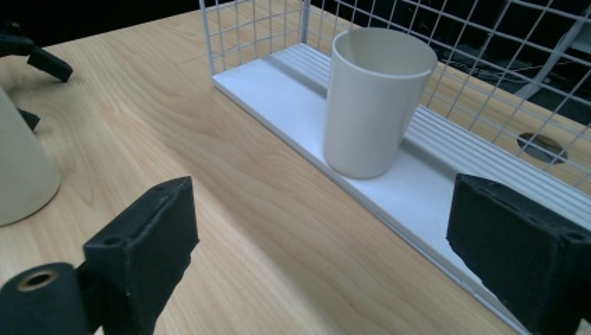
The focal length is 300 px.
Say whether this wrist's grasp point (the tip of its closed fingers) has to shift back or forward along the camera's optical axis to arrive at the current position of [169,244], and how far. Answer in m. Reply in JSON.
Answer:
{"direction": "back", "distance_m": 0.039}

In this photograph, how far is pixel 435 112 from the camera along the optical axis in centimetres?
36.0

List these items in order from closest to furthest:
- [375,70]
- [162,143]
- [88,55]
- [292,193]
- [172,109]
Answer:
[375,70]
[292,193]
[162,143]
[172,109]
[88,55]

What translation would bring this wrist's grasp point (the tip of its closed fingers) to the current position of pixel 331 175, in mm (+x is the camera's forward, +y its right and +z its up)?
(165, 24, -1)

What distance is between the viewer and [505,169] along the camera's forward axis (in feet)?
0.929

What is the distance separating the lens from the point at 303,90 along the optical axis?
354mm

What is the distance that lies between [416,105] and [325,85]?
0.541 ft

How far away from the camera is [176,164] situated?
0.287m

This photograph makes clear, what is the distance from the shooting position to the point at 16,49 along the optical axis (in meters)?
0.324

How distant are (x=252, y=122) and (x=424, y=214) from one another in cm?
19.6

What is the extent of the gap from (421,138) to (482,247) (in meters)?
0.248

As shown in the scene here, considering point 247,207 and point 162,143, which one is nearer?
point 247,207

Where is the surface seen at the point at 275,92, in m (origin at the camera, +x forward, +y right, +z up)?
(0.348, -0.023, 0.085)

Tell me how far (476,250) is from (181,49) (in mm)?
459

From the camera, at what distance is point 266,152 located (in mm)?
303

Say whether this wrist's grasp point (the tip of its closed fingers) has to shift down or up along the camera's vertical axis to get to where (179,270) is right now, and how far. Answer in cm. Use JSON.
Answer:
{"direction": "down", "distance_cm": 2.0}

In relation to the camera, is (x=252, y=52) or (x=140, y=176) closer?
(x=140, y=176)

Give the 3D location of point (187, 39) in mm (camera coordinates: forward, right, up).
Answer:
(460, -164, 194)

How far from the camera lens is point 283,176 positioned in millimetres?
284

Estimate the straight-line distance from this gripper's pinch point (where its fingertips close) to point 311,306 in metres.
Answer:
0.130

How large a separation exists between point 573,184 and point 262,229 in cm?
30.5

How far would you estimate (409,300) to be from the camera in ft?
0.701

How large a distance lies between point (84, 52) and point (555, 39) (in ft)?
6.858

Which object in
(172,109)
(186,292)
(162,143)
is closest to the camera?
(186,292)

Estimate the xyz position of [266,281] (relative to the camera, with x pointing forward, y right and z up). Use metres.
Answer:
(0.217, -0.020, -0.082)

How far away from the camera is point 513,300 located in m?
0.069

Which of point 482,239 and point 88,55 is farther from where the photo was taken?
point 88,55
